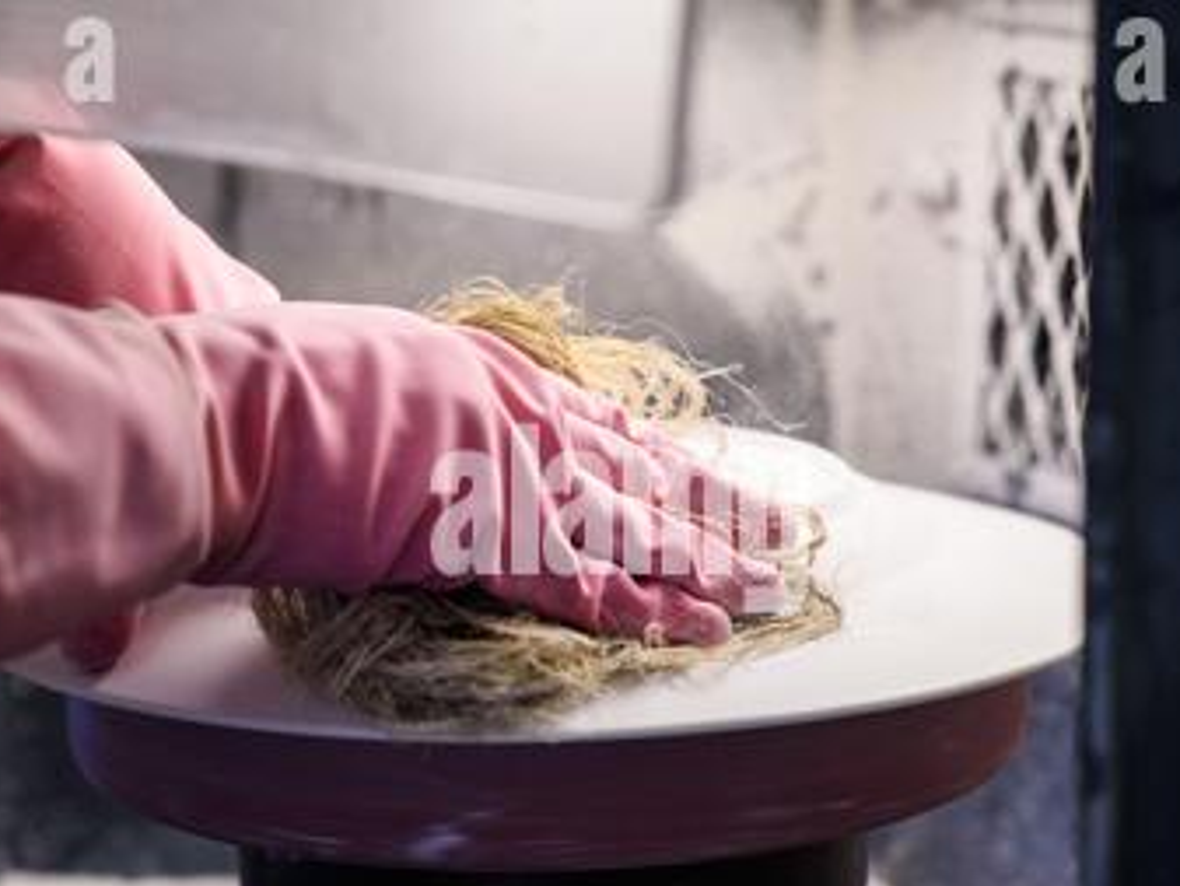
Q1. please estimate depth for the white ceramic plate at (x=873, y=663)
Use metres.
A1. It's about 0.960 metres away.

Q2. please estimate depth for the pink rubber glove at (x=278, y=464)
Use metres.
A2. It's about 0.893 metres away.

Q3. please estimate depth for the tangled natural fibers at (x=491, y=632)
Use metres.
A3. It's about 0.947 metres away.

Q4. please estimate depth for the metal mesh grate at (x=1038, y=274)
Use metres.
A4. It's about 1.530 metres away.

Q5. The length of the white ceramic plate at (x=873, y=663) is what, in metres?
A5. 0.304 metres, roughly.

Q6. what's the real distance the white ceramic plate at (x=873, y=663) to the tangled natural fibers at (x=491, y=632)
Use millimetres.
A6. approx 107 millimetres

